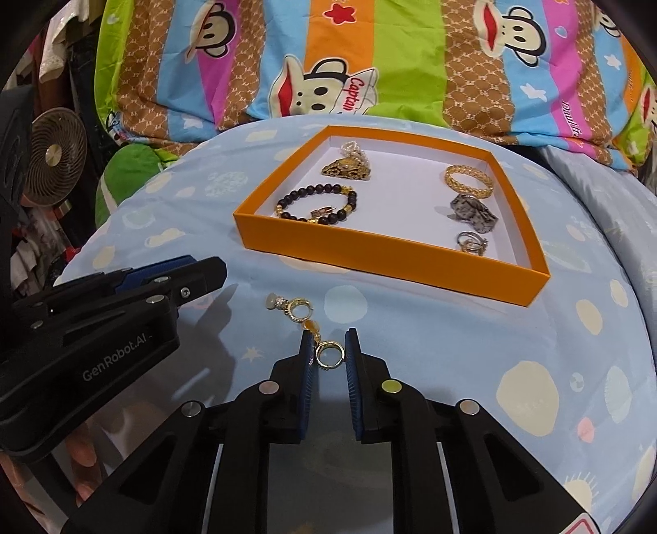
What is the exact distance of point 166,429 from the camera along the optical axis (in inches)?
2.03

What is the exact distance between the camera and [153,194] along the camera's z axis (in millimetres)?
260

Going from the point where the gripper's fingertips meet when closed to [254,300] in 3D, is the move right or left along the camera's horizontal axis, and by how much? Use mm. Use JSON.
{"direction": "left", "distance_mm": 46}

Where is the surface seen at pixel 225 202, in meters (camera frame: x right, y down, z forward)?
(-0.101, -0.071, 0.223)

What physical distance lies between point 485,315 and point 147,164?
0.637 metres

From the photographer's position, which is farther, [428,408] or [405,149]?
[405,149]

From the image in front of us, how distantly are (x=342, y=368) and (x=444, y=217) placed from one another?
148 mm

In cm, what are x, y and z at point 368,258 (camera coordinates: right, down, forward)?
(2.2, -1.1, 14.5)

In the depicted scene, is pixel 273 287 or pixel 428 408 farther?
pixel 273 287

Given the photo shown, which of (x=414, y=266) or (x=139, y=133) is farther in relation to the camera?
(x=139, y=133)

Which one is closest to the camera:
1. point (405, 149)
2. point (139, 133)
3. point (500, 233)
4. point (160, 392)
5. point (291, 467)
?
point (291, 467)

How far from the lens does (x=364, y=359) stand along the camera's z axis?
9.5 centimetres

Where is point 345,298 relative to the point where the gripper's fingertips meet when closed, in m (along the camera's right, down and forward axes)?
(0.007, -0.024, 0.014)

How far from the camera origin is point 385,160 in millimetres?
262

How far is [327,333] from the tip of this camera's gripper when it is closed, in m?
0.008

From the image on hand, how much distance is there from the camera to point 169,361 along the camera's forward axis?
0.398 feet

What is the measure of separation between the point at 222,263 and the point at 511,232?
0.216 metres

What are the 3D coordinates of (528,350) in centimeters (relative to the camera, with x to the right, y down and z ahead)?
(11.6, 4.3, 11.1)

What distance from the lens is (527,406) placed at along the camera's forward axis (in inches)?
3.57

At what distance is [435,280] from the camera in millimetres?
141

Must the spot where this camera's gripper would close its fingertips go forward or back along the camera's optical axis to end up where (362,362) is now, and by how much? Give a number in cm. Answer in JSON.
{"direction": "back", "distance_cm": 3.6}

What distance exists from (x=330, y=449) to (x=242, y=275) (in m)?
0.117

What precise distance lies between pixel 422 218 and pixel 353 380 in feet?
0.493

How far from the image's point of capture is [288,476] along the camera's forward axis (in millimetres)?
84

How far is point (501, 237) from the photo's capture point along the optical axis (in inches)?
6.85

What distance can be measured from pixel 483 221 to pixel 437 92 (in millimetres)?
361

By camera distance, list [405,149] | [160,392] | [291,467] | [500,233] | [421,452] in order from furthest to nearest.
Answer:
[405,149], [500,233], [160,392], [291,467], [421,452]
